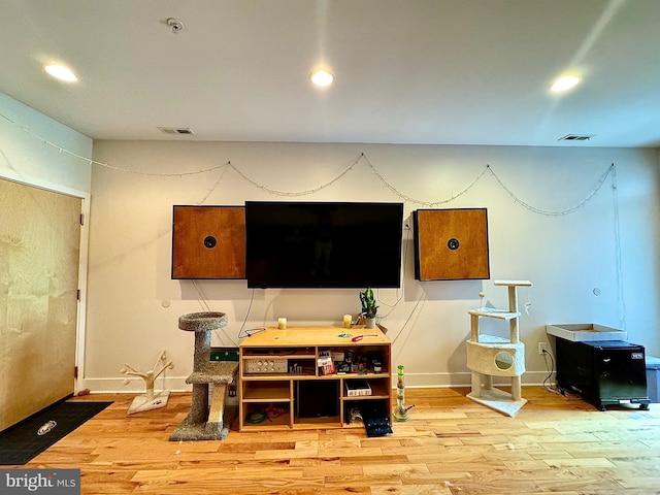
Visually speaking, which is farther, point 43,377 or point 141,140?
point 141,140

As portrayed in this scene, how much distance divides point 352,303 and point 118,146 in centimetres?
278

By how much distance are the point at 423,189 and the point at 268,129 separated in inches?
63.9

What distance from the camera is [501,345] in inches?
96.3

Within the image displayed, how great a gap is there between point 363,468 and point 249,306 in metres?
1.64

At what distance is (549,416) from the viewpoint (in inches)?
91.0

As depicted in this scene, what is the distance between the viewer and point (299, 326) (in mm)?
2760

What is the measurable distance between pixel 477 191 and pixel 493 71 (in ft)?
4.43

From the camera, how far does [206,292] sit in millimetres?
2785

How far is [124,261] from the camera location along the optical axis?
2.76 m

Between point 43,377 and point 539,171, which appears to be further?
point 539,171

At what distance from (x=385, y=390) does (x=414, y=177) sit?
6.58 ft

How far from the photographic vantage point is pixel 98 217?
9.09 feet

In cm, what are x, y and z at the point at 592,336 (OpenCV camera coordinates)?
(238, 81, 259)

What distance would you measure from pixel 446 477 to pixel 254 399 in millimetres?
1346

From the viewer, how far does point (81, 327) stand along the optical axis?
2682mm

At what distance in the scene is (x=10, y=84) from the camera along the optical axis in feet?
6.32

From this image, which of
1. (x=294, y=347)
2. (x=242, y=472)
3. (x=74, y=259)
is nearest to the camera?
(x=242, y=472)

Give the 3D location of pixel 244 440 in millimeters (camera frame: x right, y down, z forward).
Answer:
(-604, 1372, 2025)

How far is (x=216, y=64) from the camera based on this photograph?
1719 millimetres

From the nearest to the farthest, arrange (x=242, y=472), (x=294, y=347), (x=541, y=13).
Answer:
(x=541, y=13), (x=242, y=472), (x=294, y=347)

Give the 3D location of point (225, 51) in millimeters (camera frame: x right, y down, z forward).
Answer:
(-589, -1105, 1605)

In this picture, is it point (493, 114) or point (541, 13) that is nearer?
point (541, 13)
